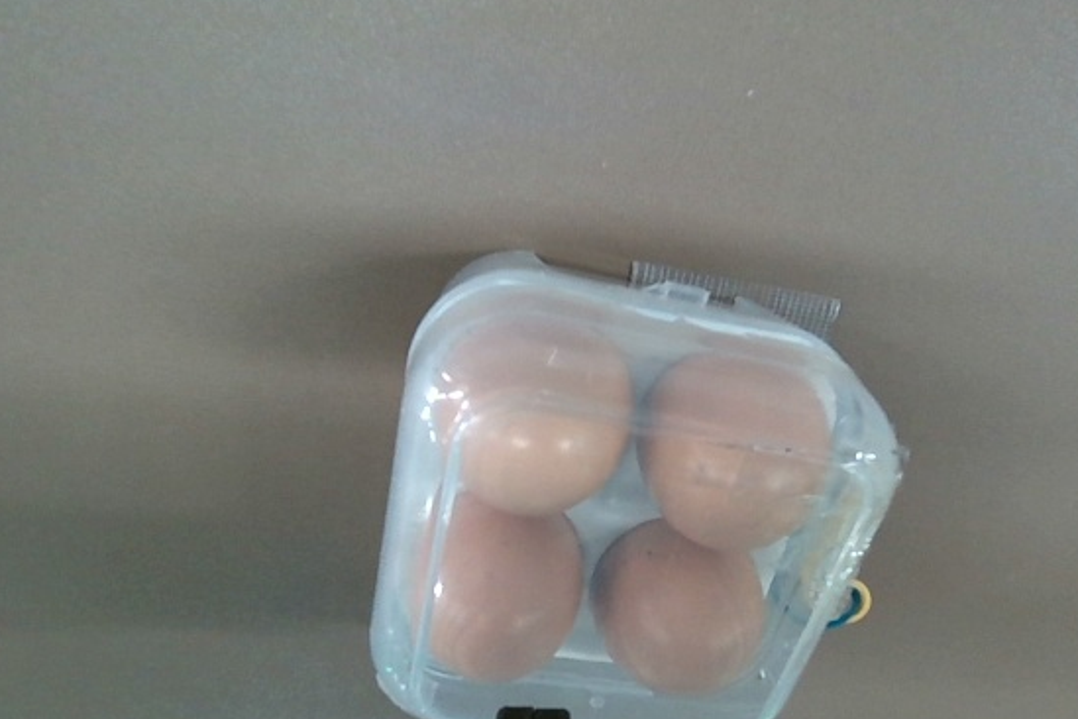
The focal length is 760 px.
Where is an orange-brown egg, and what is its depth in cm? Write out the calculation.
Location: (509, 574)
Edge pixels: (437, 579), (576, 611)
Span in pixels = √((576 - 437)² + (611 - 579)²) = 143 px
Physical span ≈ 3.3 cm
Depth = focal length × physical span / span in pixels = 760 × 3.3 / 143 = 17.5 cm
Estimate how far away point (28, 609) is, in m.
0.213
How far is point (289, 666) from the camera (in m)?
0.231
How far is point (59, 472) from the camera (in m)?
0.197
